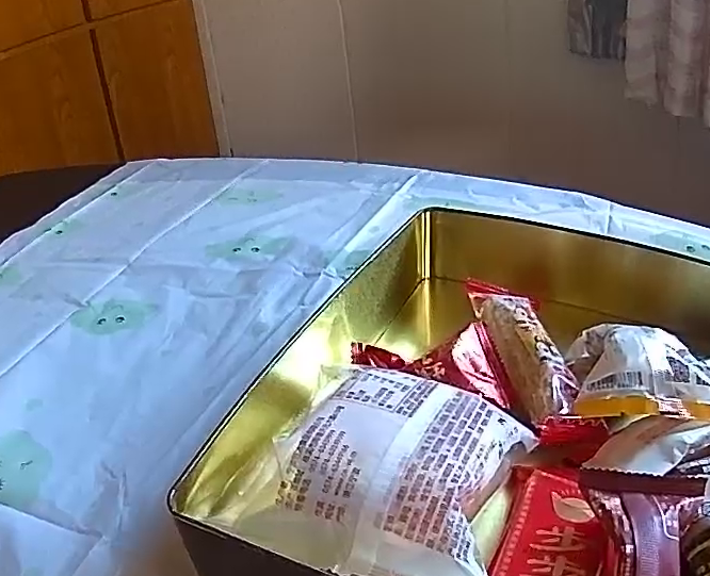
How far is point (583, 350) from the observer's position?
1.038 feet

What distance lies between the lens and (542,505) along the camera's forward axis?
24.2 centimetres

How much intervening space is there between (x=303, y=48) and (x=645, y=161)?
86.6 cm

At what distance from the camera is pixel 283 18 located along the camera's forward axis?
1.61 metres

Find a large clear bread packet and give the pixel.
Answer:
(398, 483)

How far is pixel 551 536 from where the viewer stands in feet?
0.75

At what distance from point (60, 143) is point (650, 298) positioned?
51.25 inches

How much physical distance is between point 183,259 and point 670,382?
0.37m

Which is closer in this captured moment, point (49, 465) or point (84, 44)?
point (49, 465)

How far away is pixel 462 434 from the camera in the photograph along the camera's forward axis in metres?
0.23

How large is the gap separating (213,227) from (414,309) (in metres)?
0.23

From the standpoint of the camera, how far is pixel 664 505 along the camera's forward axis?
0.21 m

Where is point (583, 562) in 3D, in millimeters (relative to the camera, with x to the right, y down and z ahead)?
(87, 96, 216)

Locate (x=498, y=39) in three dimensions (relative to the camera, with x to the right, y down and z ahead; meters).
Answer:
(0.325, -0.579, 1.402)

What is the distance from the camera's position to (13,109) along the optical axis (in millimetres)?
1199

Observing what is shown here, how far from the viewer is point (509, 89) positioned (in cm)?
144.9

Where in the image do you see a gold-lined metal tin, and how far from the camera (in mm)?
(398,297), 397 mm

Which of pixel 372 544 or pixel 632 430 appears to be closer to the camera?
pixel 372 544
